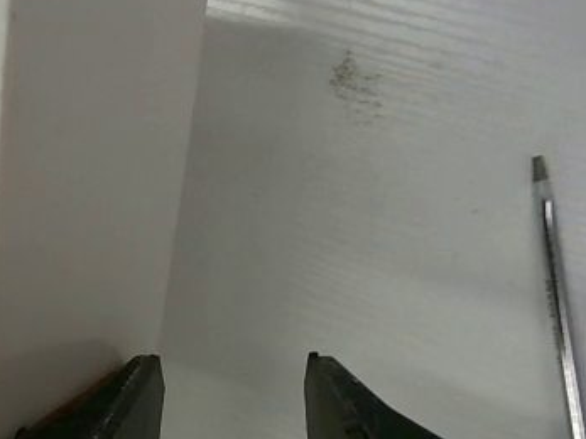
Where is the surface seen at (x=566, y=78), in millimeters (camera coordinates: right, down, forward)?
(79, -41, 205)

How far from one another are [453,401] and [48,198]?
0.157m

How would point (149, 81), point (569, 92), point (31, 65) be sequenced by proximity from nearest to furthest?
point (31, 65)
point (149, 81)
point (569, 92)

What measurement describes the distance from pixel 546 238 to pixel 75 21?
0.512 feet

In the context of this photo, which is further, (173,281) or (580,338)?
(173,281)

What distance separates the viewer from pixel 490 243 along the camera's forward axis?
8.33 inches

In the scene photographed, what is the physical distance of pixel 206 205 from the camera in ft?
0.750

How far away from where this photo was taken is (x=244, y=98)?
0.733 feet

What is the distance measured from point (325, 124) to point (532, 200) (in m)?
0.067

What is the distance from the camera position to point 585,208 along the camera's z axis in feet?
0.676

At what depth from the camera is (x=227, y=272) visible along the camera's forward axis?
9.01 inches

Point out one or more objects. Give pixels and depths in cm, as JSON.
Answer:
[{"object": "screwdriver shaft", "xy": [559, 313], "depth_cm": 20.9}]

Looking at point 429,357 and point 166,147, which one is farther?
point 429,357

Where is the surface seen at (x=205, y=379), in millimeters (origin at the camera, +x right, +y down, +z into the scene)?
(-31, 57, 233)

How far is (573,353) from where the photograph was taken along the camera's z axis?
0.209m

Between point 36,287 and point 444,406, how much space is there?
15.3 cm

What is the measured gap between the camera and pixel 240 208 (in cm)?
22.6

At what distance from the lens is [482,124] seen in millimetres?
210
